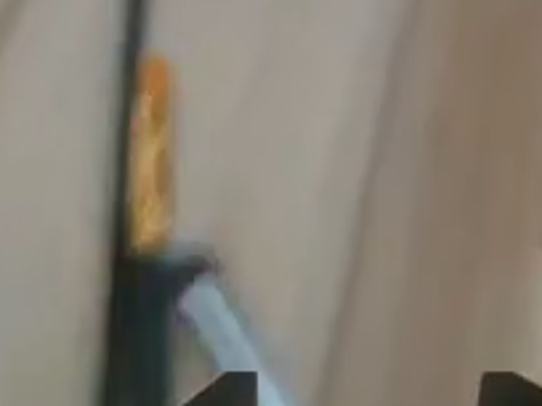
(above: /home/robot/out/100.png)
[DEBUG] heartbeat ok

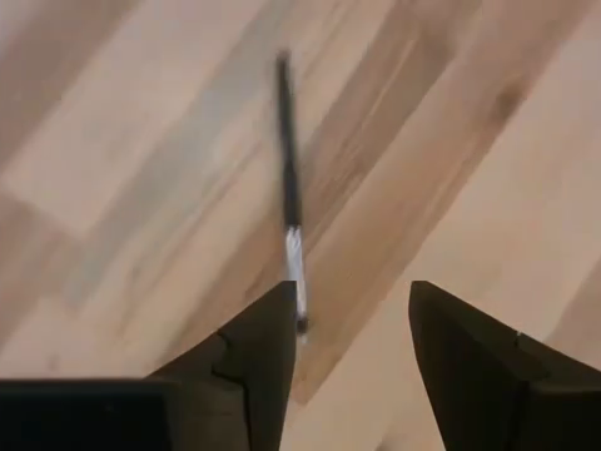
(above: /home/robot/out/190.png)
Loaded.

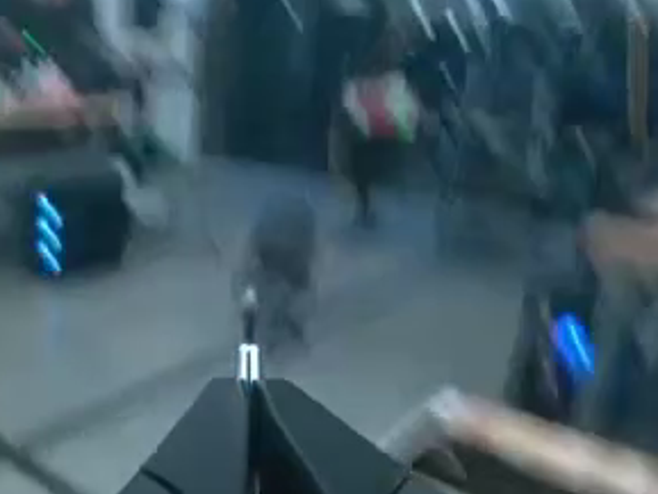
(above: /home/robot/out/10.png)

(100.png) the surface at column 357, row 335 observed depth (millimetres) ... 152
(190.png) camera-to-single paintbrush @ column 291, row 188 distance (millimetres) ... 196
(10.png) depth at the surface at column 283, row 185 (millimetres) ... 5009
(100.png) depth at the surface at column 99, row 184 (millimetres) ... 164
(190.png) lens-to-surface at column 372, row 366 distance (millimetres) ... 202
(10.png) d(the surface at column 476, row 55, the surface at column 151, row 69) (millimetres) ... 1835
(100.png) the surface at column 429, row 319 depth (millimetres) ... 154
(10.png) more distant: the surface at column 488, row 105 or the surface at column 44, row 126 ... surface at column 488, row 105
